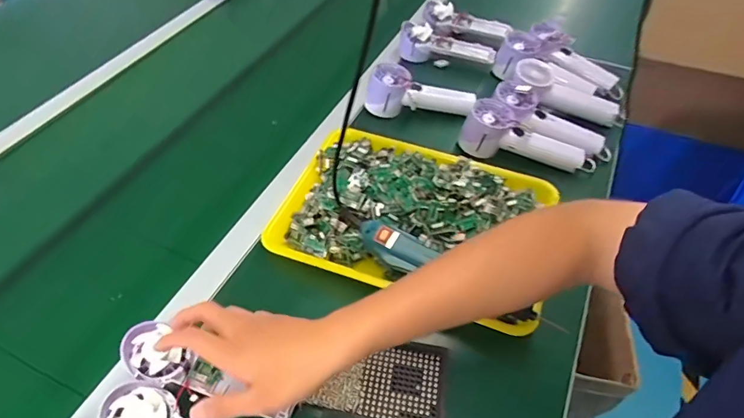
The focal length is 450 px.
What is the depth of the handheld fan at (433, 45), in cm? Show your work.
Opposite edges: (399, 40), (496, 53)
Physical size ~ 18.1 cm
Size in pixels = sqrt((496 - 399)**2 + (53 - 40)**2) = 98 px
Depth = focal length * physical size / size in pixels = 450 * 18.1 / 98 = 83.1 cm
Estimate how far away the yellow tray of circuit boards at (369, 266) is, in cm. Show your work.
Opposite edges: (268, 222), (541, 317)
Physical size ~ 36.9 cm
Size in pixels = sqrt((541 - 268)**2 + (317 - 222)**2) = 289 px
Depth = focal length * physical size / size in pixels = 450 * 36.9 / 289 = 57.5 cm
